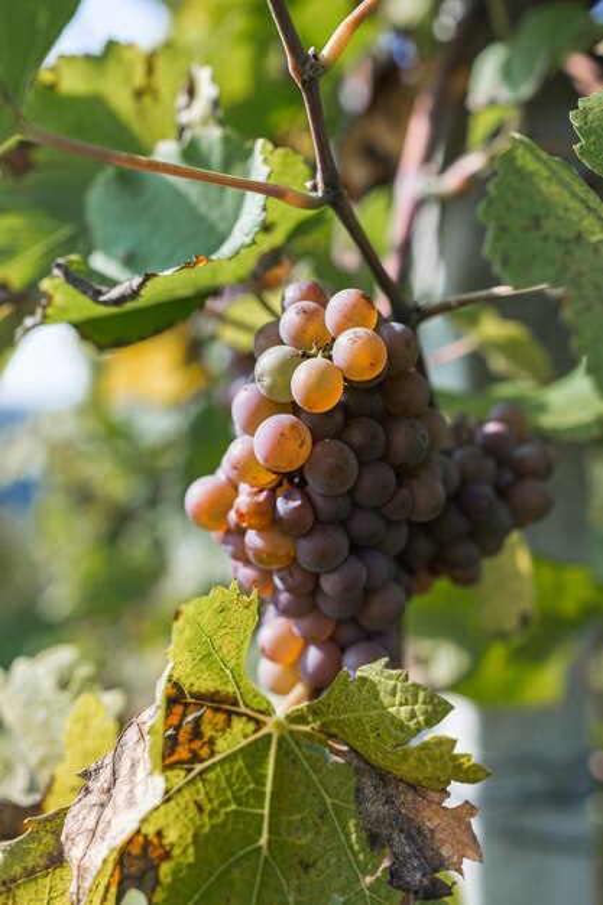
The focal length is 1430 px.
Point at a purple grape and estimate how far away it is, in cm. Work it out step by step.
Pixel: (331, 467)
Edge pixels: (328, 495), (333, 440)
Span in pixels = sqrt((333 - 328)^2 + (495 - 440)^2) = 55 px
Real span ≈ 1.4 cm
Distance = focal length * real span / span in pixels = 1430 * 1.4 / 55 = 36.4 cm
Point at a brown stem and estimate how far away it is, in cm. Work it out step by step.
Pixel: (165, 166)
Edge pixels: (20, 129), (321, 204)
Span in pixels = sqrt((321 - 20)^2 + (204 - 129)^2) = 310 px
Real span ≈ 8.1 cm
Distance = focal length * real span / span in pixels = 1430 * 8.1 / 310 = 37.4 cm
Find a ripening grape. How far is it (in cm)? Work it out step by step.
Pixel: (255, 408)
Edge pixels: (232, 412), (289, 402)
Span in pixels = sqrt((289 - 232)^2 + (412 - 402)^2) = 58 px
Real span ≈ 1.5 cm
Distance = focal length * real span / span in pixels = 1430 * 1.5 / 58 = 37.0 cm
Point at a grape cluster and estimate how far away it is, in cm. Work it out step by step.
Pixel: (353, 486)
Edge pixels: (327, 685), (373, 304)
Span in pixels = sqrt((373 - 327)^2 + (685 - 304)^2) = 384 px
Real span ≈ 10.2 cm
Distance = focal length * real span / span in pixels = 1430 * 10.2 / 384 = 38.0 cm
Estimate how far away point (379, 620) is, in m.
0.386
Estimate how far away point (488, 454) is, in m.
0.445
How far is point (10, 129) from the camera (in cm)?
39.9
